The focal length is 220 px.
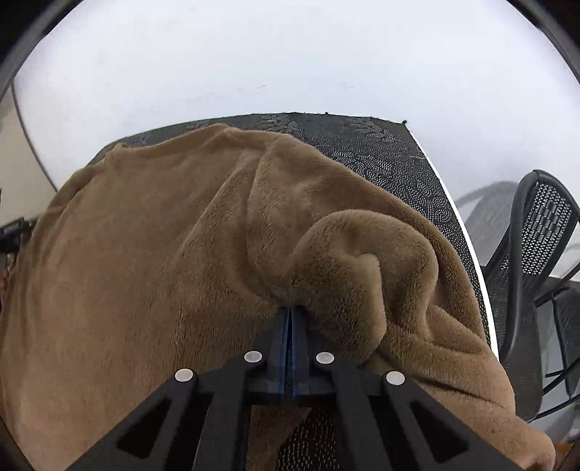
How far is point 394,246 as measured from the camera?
0.104 metres

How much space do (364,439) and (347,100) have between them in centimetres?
49.5

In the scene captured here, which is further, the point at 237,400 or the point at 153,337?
the point at 153,337

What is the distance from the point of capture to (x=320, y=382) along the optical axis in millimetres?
64

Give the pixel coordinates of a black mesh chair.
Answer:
(537,232)

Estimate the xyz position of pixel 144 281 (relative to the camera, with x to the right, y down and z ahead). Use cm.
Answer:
(-9.7, 1.8, 12.3)

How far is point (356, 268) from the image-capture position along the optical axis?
0.312 feet

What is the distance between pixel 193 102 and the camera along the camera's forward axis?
38.3cm

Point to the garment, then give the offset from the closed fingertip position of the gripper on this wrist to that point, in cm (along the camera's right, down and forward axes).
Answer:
[145,246], offset (-10.9, -4.2, 1.0)

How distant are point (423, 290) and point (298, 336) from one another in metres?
0.066

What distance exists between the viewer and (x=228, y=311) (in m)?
0.111

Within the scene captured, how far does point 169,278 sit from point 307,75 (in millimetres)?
436

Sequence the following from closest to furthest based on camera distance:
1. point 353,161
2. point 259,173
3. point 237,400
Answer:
point 237,400 < point 259,173 < point 353,161

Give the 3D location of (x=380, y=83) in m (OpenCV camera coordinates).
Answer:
(0.178, -0.341, 0.322)

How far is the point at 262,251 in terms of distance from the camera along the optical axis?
126 mm

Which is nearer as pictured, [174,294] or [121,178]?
[174,294]

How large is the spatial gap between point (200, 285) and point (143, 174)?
0.189m

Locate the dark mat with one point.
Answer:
[399, 156]

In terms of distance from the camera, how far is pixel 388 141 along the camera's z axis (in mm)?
269

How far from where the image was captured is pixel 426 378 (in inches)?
3.16
